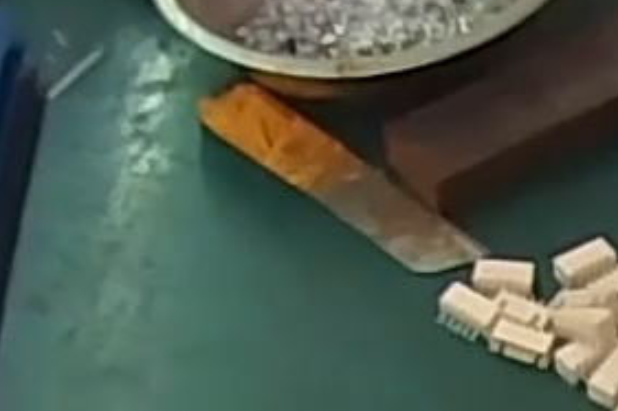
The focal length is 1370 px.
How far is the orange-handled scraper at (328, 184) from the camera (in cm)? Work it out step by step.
Opposite edges: (214, 93), (462, 265)
Physical size ≈ 8.6 cm
Size in pixels = √((462 - 214)² + (265 - 93)²) = 302 px
Depth = focal length × physical size / size in pixels = 1370 × 8.6 / 302 = 39.0 cm
